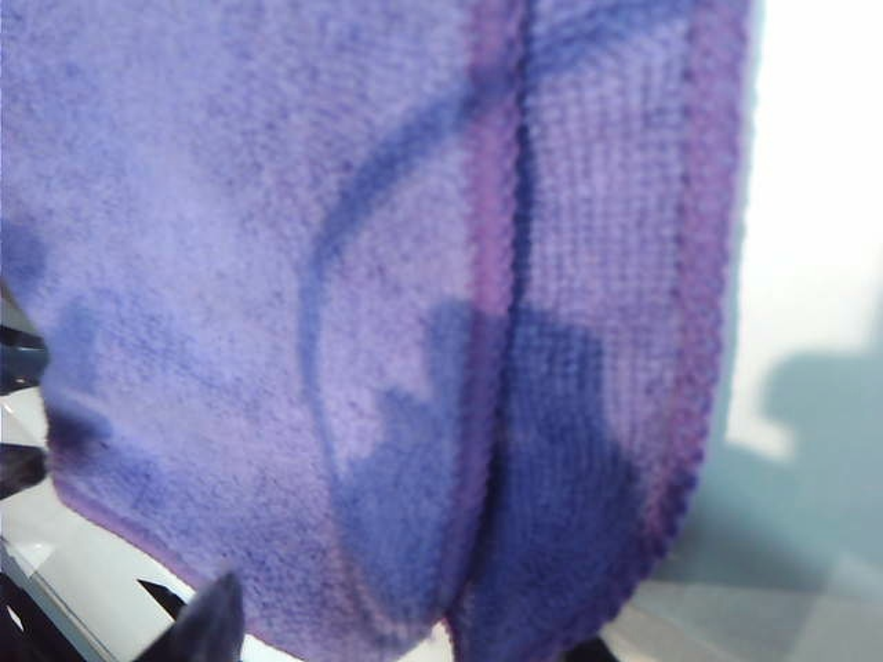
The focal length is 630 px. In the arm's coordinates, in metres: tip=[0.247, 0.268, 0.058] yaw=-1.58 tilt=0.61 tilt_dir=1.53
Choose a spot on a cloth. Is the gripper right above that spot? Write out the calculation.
Cloth: pixel (366, 269)
Spot straight below the gripper: (420, 542)
Offset right in the image: about -0.012 m
Offset up in the image: about 0.043 m
Image right, in the arm's axes = (cos(yaw), sin(yaw)) = (cos(-1.58), sin(-1.58)) = (-0.009, -1.000)
Image up, in the arm's axes = (-sin(yaw), cos(yaw)) = (1.000, -0.009)
Move = offset right * image right + offset up * image up = -0.012 * (-0.009, -1.000) + 0.043 * (1.000, -0.009) = (0.043, 0.012) m
Target = tip + move = (0.247, 0.268) + (0.043, 0.012) = (0.290, 0.280) m
Length of the move = sqrt(0.043^2 + 0.012^2) = 0.045 m
Lined up (within 0.02 m)? 0.045 >= 0.02, so no
